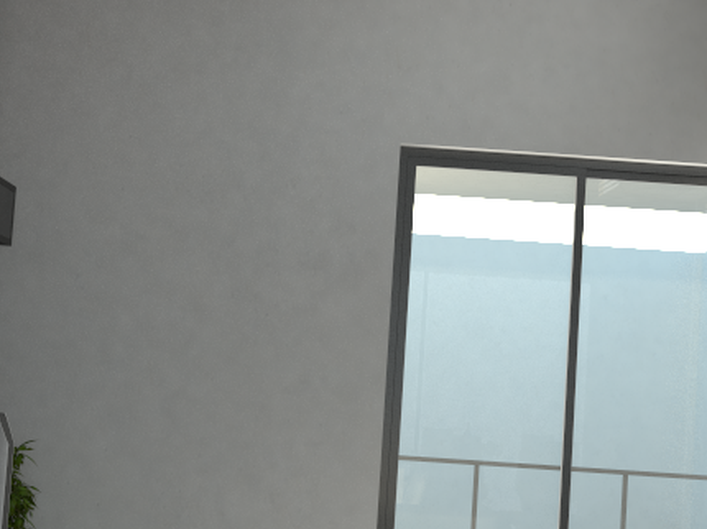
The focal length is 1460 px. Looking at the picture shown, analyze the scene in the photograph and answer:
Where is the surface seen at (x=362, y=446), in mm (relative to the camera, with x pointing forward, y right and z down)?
(7687, 47, 955)

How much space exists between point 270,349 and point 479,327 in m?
1.13

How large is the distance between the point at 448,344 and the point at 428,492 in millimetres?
793

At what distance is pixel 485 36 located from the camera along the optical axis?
7869 millimetres

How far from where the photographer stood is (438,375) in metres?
7.83

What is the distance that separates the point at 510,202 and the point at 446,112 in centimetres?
60

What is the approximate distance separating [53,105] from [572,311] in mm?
2998

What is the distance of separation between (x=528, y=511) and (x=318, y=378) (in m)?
1.33

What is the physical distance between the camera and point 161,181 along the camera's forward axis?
775 cm

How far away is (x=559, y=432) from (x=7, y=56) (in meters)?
3.58

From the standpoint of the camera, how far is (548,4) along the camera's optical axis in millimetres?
7900

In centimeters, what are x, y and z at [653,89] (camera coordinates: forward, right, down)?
(788, 162, -94)

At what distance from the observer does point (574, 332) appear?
7875 millimetres

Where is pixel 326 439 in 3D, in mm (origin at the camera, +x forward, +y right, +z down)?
(7686, -143, 921)

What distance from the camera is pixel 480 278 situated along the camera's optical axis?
7880 millimetres

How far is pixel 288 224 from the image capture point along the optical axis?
776 cm

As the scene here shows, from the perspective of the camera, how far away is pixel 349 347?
25.3ft

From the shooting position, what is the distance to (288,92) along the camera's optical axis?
307 inches
